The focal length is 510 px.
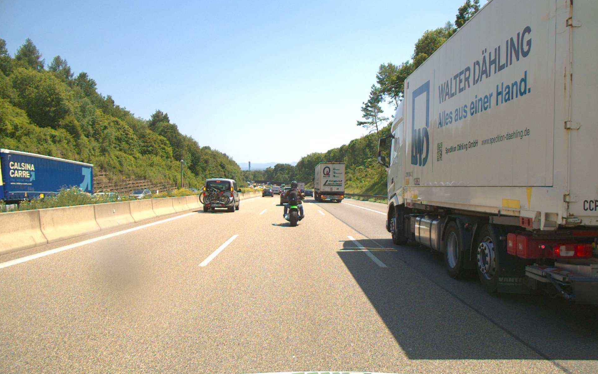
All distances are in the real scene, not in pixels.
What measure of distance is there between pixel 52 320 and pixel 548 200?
5.57 m

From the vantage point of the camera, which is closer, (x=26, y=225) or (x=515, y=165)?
(x=515, y=165)

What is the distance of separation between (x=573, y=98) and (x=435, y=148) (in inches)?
185

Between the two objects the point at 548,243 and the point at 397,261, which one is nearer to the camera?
the point at 548,243

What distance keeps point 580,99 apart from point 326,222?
16883mm

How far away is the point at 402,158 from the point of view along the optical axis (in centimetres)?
1344

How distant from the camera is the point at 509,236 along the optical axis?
21.8ft

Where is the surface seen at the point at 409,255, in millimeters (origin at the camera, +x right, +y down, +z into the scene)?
(2434, 1443, 11171)

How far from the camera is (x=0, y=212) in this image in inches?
454

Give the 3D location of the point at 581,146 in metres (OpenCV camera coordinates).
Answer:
(2.72, -0.37, 4.84)

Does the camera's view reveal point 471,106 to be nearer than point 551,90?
No

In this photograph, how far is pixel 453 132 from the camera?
862 cm

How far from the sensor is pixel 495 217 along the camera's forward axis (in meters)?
7.94

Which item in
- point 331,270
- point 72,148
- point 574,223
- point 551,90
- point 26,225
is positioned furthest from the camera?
point 72,148

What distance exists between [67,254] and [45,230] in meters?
2.30

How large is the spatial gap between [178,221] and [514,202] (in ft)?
55.4

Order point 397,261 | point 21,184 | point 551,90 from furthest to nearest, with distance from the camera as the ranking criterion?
point 21,184
point 397,261
point 551,90

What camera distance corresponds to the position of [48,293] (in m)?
7.12

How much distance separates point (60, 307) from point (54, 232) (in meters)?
7.61

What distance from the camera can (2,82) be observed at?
62.5m

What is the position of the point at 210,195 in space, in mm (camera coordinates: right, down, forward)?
(-4798, 436, 27474)

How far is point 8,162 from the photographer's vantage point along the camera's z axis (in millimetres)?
31354

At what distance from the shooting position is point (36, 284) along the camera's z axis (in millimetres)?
7786
